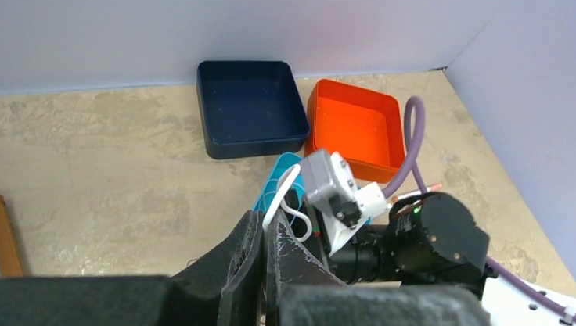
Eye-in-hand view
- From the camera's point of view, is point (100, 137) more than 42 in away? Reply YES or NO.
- NO
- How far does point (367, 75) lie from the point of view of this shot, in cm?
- Approx. 81.9 cm
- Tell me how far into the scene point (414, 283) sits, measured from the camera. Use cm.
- Approx. 29.4 cm
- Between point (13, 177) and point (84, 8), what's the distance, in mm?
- Approx. 272 mm
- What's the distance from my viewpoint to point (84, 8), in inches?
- Approx. 18.7 in
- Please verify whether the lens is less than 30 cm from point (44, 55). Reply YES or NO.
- NO
